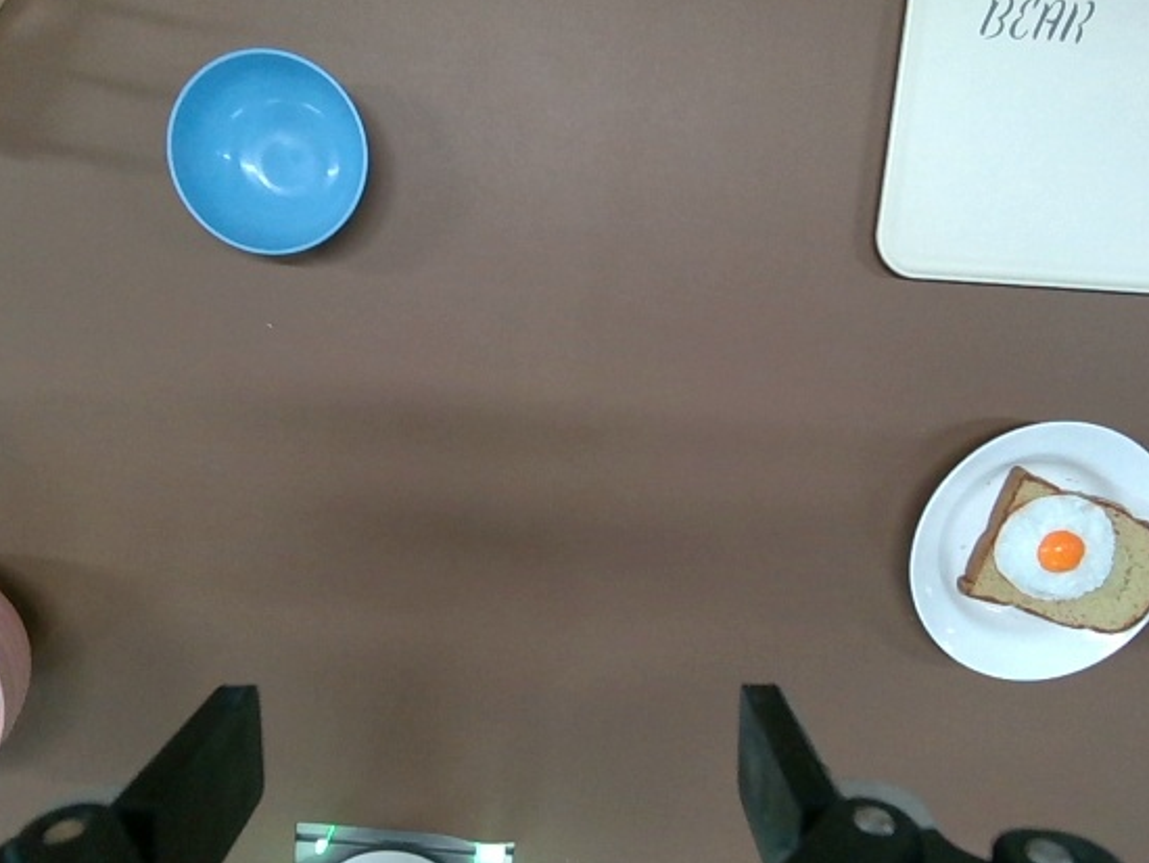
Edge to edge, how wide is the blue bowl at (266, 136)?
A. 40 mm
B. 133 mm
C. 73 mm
B.
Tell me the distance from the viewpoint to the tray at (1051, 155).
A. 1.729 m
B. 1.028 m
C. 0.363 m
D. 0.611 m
D.
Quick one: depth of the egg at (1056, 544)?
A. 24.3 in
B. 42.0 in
A.
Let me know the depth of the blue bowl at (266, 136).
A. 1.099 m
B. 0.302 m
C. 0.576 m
C.
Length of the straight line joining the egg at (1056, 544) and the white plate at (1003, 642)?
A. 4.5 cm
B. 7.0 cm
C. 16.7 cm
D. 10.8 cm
D.
